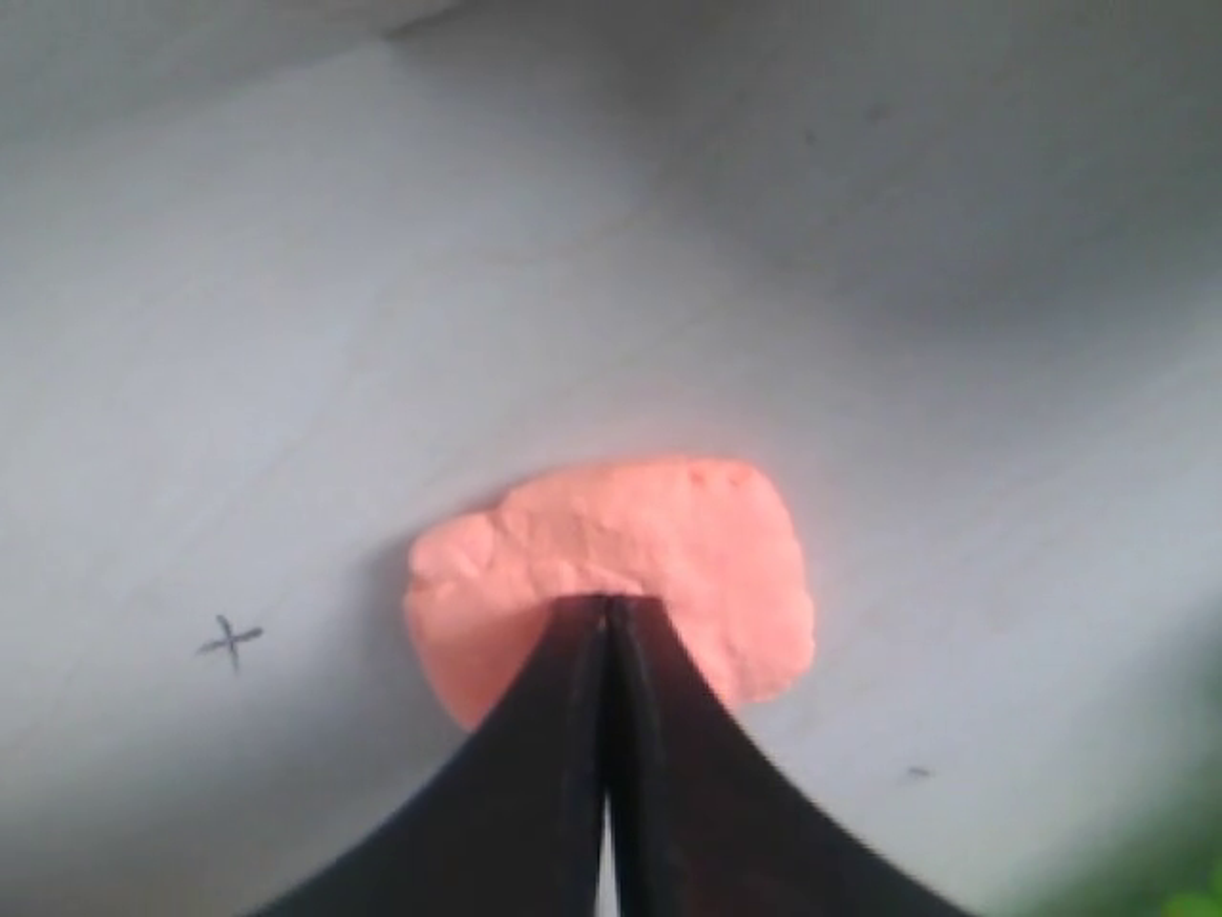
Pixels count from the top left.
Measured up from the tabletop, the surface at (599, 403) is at 0 millimetres.
